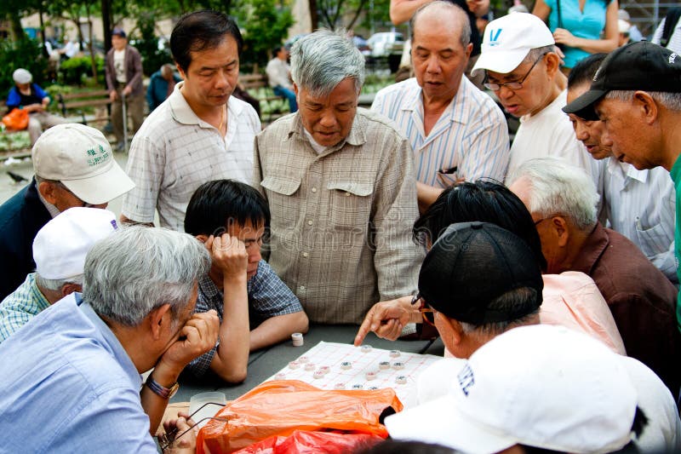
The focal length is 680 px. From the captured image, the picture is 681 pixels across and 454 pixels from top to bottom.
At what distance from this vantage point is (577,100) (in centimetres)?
265

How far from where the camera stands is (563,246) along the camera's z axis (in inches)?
104

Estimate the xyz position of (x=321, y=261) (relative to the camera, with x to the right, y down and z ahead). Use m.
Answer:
(-0.09, 0.17, 3.37)

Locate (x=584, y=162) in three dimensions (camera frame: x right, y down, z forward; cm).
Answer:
(121, -32, 338)

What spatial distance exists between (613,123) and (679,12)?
2.77 m

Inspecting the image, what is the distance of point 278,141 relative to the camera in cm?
341

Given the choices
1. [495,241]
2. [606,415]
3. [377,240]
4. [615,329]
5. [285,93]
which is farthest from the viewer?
[285,93]

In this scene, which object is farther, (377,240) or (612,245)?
(377,240)

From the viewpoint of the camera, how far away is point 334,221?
3.29 meters

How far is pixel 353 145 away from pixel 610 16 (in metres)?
2.52

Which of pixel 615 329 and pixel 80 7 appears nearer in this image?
pixel 615 329

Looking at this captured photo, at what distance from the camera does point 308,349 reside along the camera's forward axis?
3.22m

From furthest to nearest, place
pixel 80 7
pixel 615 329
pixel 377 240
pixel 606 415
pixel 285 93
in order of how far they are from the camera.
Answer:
1. pixel 80 7
2. pixel 285 93
3. pixel 377 240
4. pixel 615 329
5. pixel 606 415

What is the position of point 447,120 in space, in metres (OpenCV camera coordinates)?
(0.56, -0.56, 3.59)

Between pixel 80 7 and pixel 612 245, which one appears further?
pixel 80 7

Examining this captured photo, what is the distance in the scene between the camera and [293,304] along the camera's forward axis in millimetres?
3328

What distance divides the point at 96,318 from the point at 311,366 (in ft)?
3.50

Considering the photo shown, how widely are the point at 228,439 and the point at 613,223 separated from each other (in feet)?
7.50

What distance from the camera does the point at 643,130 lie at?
2430 millimetres

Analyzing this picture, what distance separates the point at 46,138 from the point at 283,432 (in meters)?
1.88

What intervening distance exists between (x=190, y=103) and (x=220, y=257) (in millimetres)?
1218

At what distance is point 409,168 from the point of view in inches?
128

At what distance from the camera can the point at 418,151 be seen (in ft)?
12.0
